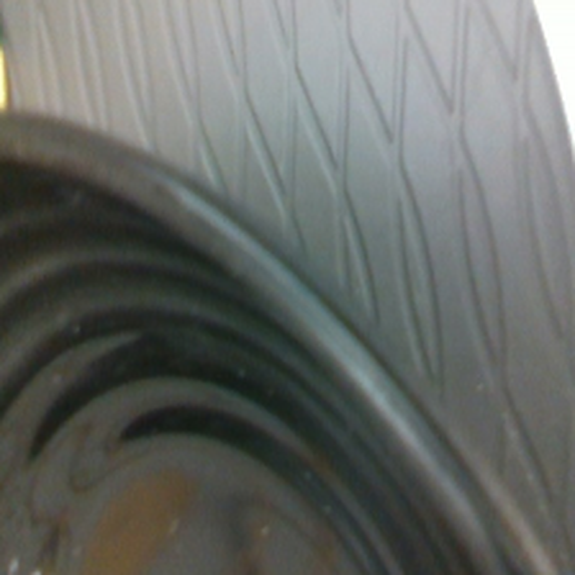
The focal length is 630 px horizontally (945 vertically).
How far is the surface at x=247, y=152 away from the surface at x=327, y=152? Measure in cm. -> I get 1.5 cm.
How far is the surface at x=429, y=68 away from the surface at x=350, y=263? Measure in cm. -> I get 2.5 cm.
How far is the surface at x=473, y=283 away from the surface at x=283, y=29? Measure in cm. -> I get 4.4 cm.
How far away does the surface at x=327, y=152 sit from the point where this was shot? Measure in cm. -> I'd say 10.9 cm.
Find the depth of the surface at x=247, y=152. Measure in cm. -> 11.3 cm.
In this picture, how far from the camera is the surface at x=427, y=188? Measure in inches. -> 4.1 in from the camera.
